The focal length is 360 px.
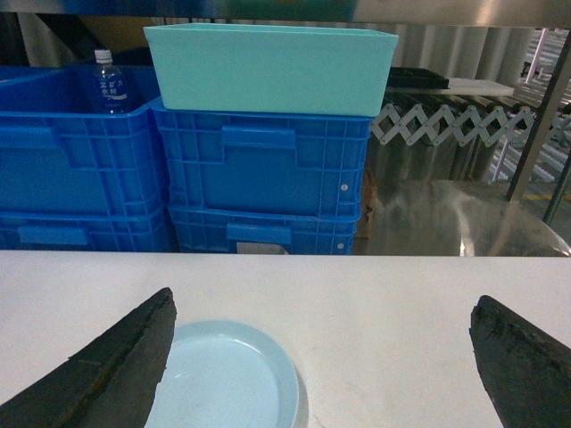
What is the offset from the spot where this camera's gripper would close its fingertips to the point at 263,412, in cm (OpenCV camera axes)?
(-3.5, 15.5, 23.2)

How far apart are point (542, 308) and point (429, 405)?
9.81 inches

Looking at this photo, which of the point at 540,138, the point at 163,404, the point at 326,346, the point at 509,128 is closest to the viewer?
the point at 163,404

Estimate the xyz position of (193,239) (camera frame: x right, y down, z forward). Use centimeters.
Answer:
(-16.7, 2.8, 60.4)

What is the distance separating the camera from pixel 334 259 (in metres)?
0.558

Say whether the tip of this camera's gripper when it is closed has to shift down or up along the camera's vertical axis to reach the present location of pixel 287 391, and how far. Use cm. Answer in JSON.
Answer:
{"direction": "down", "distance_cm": 14.3}

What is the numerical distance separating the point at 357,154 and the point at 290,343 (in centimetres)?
27.9

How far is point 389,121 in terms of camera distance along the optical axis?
1.410 meters

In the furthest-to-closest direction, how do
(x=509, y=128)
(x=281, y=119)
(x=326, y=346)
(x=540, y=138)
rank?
(x=509, y=128) → (x=540, y=138) → (x=281, y=119) → (x=326, y=346)

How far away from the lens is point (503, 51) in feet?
6.062

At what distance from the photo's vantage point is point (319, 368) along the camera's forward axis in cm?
38.0

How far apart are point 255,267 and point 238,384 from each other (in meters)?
0.198

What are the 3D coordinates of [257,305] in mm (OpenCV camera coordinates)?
(-45, 107, 463)

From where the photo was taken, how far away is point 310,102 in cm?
47.6

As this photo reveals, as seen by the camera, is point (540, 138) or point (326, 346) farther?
point (540, 138)

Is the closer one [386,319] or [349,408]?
[349,408]

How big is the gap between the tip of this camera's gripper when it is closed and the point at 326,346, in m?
0.330

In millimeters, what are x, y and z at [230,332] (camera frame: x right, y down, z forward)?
(-71, 127, 412)

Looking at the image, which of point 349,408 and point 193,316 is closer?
point 349,408

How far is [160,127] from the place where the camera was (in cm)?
50.9

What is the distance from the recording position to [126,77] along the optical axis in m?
0.779

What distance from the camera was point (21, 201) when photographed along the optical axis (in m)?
0.534

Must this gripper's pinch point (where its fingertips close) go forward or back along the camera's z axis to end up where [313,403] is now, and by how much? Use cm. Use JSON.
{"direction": "forward", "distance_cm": 24.3}

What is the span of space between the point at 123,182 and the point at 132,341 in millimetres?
494

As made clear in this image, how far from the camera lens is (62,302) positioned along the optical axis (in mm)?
457

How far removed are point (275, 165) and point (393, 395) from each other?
1.102 feet

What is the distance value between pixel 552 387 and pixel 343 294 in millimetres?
422
